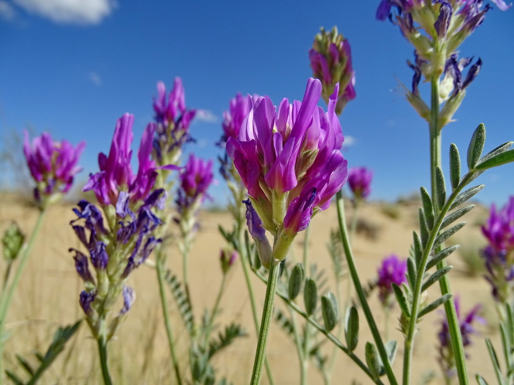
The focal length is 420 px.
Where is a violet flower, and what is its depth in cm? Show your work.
Position in the image: (289, 161)
Edge pixels: (279, 253), (311, 78)
Size in pixels = √((311 − 279)² + (253 − 78)²) = 178 px
Actual size ≈ 4.2 cm
Distance = focal length × actual size ÷ size in pixels = 420 × 4.2 ÷ 178 = 9.9 cm
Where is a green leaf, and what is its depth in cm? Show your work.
Position in the image: (454, 166)
Edge pixels: (453, 143), (455, 188)
Size in pixels = √((455 − 453)² + (188 − 143)²) = 45 px
Actual size ≈ 1.2 cm
Distance = focal length × actual size ÷ size in pixels = 420 × 1.2 ÷ 45 = 11.2 cm
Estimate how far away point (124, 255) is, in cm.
14.4
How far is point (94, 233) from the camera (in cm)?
14.2
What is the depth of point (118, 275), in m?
0.143
